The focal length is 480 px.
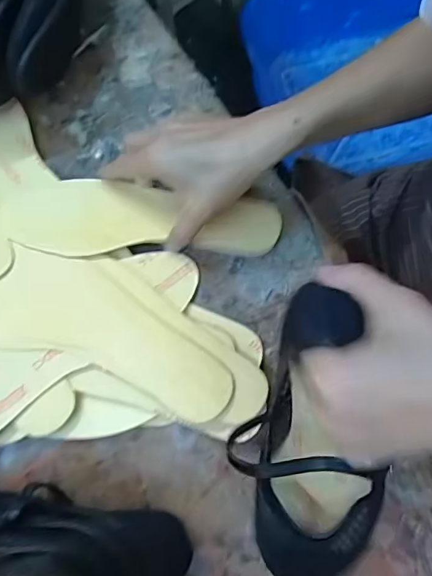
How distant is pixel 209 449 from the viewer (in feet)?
1.277

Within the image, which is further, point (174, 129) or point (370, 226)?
point (370, 226)

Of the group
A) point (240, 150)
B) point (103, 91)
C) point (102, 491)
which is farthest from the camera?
point (103, 91)

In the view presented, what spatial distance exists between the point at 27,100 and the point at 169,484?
0.367 metres

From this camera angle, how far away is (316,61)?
1220 mm

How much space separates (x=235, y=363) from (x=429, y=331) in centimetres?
18.3

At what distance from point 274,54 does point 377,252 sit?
90.7 cm

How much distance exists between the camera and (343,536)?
32.3cm

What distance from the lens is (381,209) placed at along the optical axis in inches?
19.24

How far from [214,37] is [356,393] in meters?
1.284

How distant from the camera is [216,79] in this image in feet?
3.989

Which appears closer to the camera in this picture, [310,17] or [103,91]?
[103,91]

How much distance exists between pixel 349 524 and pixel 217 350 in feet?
0.512

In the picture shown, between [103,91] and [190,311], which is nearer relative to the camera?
[190,311]

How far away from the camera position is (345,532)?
322 mm

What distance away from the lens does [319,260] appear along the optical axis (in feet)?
1.363

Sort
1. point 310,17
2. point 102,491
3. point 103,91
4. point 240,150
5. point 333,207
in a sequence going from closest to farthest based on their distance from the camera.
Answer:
1. point 240,150
2. point 102,491
3. point 103,91
4. point 333,207
5. point 310,17

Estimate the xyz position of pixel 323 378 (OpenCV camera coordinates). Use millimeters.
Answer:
(51, 43, 228)

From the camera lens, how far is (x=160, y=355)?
1.270 feet

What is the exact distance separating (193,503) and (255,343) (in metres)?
0.138

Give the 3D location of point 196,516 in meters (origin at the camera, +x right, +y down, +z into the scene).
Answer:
(-0.015, 0.183, 0.385)

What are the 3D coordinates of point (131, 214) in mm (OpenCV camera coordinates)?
(-72, -63, 412)

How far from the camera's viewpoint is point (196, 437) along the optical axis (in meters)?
0.390
